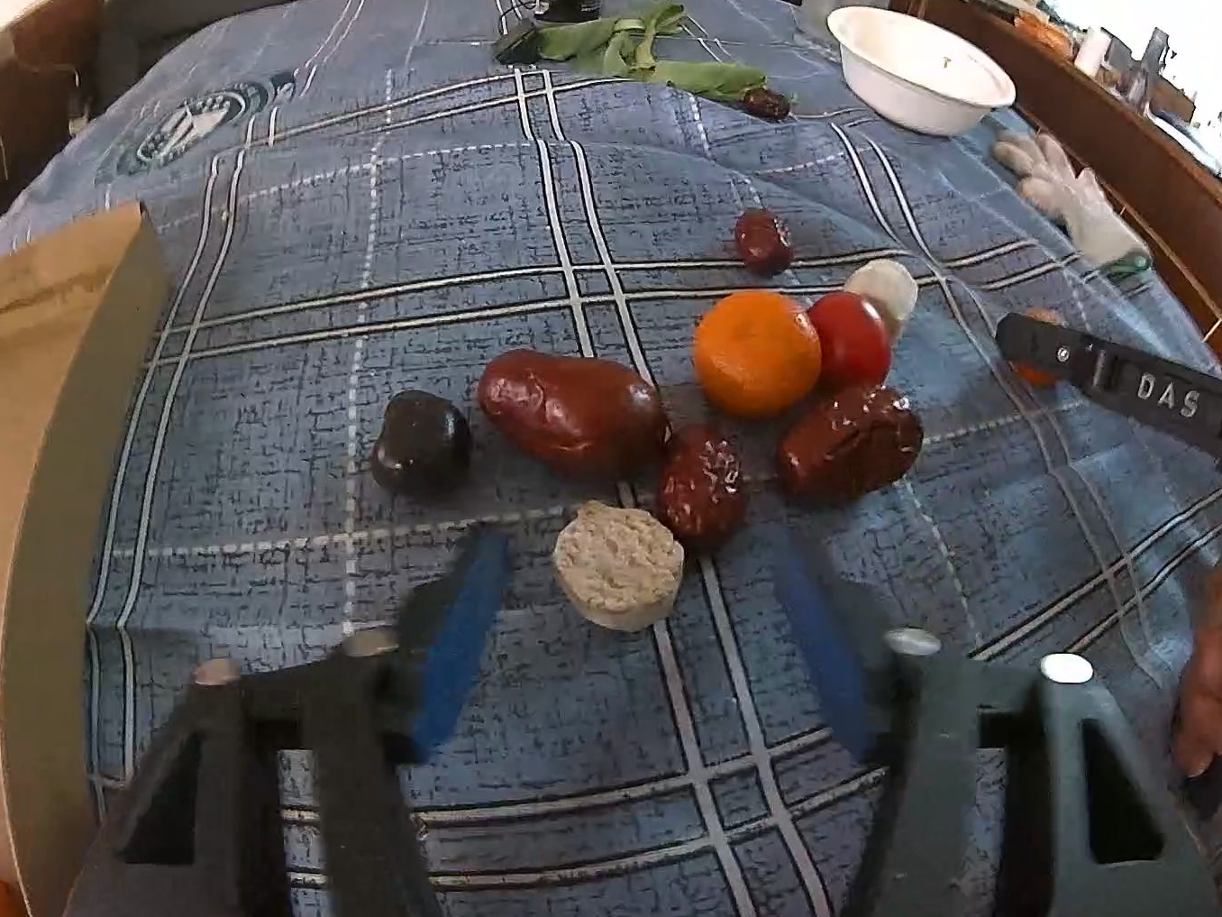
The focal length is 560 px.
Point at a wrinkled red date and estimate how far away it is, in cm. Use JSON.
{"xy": [701, 486], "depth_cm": 12.2}
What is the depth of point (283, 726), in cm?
5.6
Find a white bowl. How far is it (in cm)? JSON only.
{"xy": [957, 83], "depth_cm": 33.8}
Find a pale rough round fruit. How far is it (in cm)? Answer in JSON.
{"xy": [616, 563], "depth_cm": 11.0}
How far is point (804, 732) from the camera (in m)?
0.10
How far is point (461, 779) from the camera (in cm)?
8.8
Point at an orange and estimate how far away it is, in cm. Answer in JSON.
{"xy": [757, 347], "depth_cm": 14.0}
